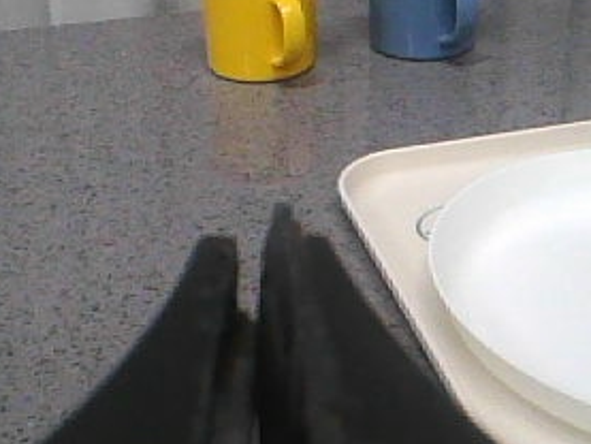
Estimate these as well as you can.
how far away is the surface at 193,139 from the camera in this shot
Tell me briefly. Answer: Close to 56.0cm.
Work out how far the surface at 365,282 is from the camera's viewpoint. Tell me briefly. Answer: It's roughly 43.7cm from the lens.
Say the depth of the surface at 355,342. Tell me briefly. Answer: Depth: 9.6cm.
